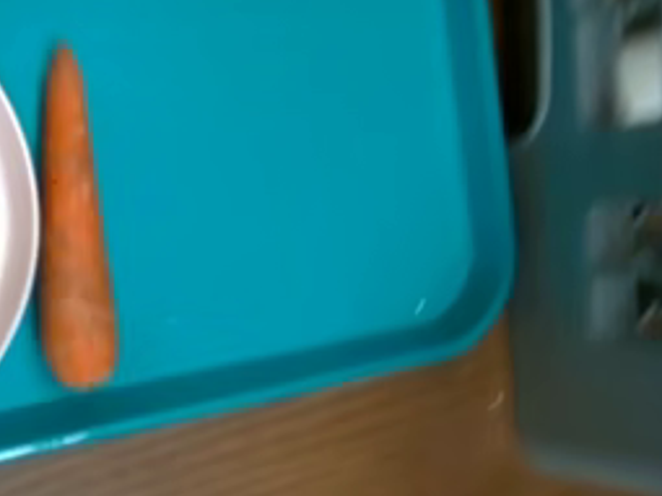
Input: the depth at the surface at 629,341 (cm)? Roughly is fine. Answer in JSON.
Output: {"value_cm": 38}
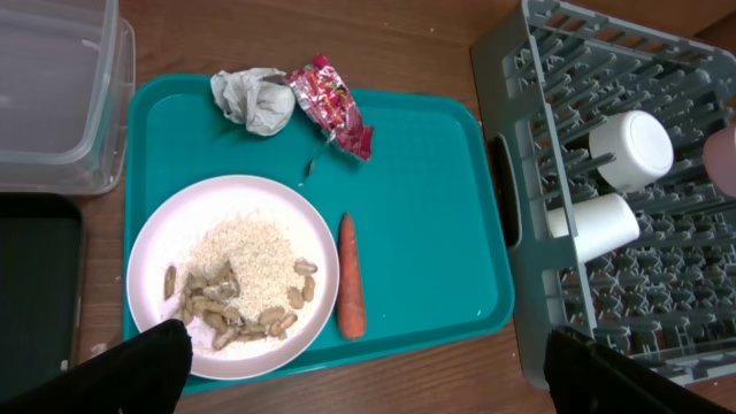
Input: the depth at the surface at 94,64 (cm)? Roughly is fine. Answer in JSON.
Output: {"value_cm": 36}
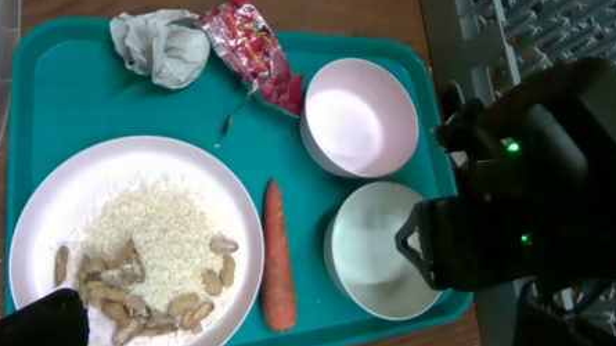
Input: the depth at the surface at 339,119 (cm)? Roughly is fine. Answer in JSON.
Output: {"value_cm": 45}
